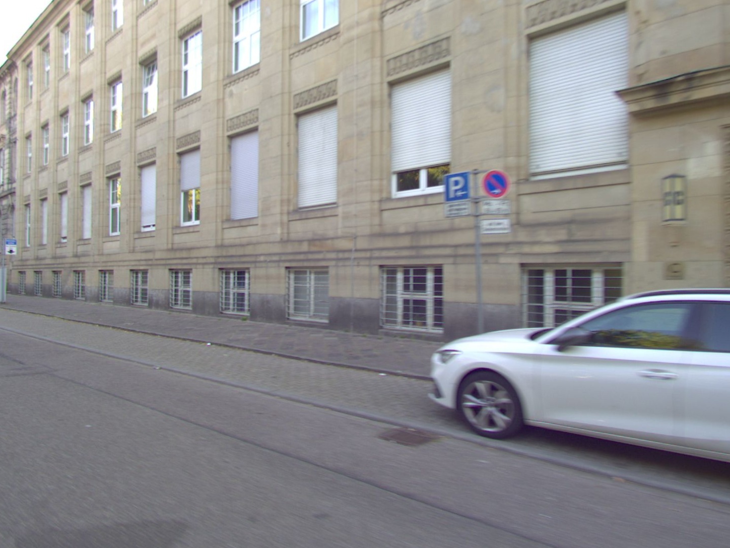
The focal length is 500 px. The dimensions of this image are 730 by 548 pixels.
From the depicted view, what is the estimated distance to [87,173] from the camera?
78.0 ft

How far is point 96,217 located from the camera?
22.6m

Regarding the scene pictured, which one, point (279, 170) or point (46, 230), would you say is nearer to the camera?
point (279, 170)

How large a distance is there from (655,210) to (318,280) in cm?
789

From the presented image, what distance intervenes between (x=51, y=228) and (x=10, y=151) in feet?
39.2

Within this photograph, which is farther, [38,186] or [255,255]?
[38,186]

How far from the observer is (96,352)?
10132mm

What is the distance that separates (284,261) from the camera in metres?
13.5

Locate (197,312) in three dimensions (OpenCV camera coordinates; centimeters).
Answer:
(-560, 126, 1645)

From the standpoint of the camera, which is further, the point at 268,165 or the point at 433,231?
the point at 268,165

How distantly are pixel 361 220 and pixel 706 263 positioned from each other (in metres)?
6.69

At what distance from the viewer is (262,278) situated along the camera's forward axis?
1413 centimetres

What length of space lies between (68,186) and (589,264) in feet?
83.4

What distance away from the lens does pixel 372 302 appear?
37.6 ft

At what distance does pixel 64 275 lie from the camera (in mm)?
24847

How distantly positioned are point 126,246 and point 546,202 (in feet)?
56.8

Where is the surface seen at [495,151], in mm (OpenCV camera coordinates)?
(2464, -2260, 9694)

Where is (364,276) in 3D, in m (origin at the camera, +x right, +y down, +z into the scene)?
(-0.02, 0.05, 11.64)

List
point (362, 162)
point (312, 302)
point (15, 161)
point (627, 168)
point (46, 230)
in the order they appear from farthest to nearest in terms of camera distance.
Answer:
1. point (15, 161)
2. point (46, 230)
3. point (312, 302)
4. point (362, 162)
5. point (627, 168)

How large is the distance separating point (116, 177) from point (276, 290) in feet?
41.9

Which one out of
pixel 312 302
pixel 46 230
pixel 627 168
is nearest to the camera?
pixel 627 168

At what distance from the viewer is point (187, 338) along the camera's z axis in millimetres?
11833

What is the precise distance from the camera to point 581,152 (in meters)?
9.04
